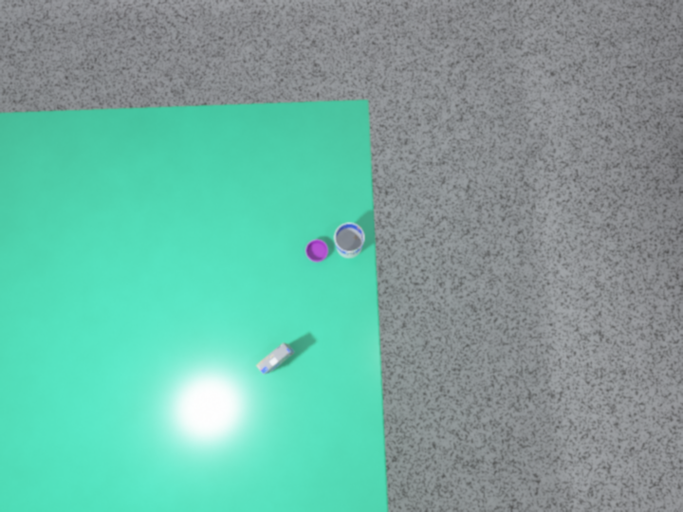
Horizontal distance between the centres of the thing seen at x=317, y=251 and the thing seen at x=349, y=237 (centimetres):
5
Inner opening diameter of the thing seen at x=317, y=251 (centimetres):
3
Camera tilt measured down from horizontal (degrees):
79
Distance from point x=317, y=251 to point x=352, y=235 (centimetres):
6
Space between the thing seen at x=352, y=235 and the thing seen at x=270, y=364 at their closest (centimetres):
16
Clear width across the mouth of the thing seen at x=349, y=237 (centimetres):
4
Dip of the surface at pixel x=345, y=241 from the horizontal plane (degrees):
1
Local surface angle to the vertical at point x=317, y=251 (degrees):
90
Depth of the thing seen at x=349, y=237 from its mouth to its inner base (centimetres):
5
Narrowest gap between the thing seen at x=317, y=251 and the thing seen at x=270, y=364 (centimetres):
13
